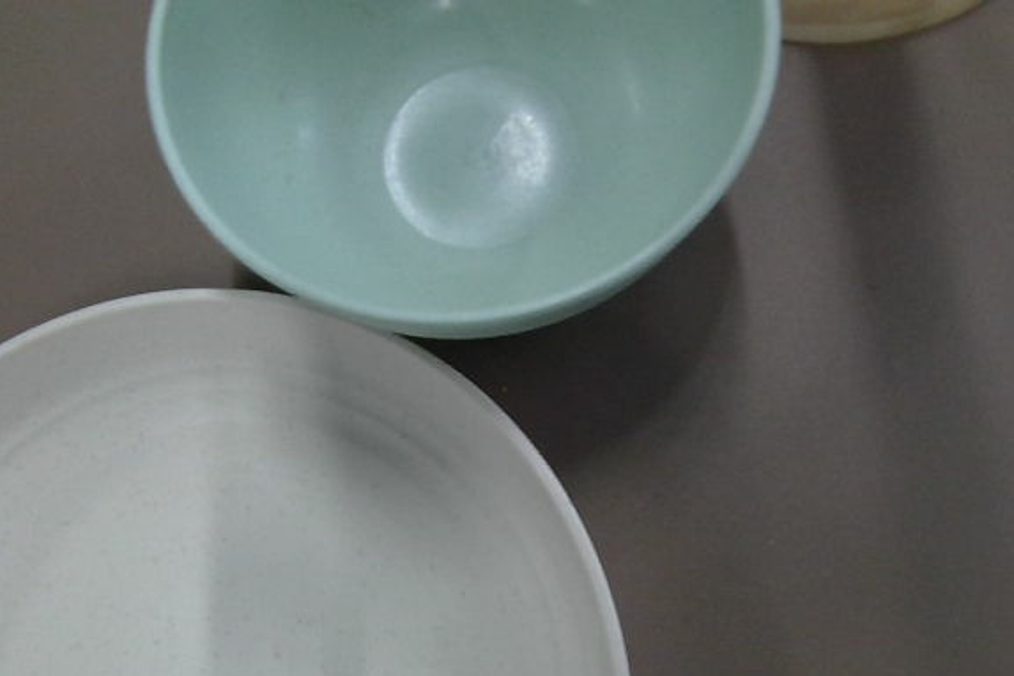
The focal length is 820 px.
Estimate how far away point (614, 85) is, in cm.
21.1
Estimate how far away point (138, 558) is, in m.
0.208
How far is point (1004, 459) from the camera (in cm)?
20.0
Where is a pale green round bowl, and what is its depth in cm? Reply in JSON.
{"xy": [457, 160], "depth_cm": 21.9}
